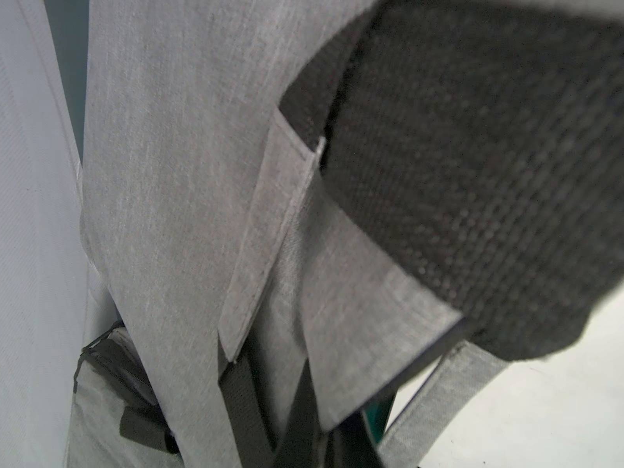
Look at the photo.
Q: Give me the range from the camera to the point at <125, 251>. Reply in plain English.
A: The distance between the lens and the point at <125, 251> is 0.178 m.
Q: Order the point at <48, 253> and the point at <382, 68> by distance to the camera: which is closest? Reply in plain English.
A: Of the point at <48, 253> and the point at <382, 68>, the shallower in depth is the point at <382, 68>.
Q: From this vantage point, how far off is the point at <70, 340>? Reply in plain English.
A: The distance between the camera and the point at <70, 340> comes out to 0.299 m.
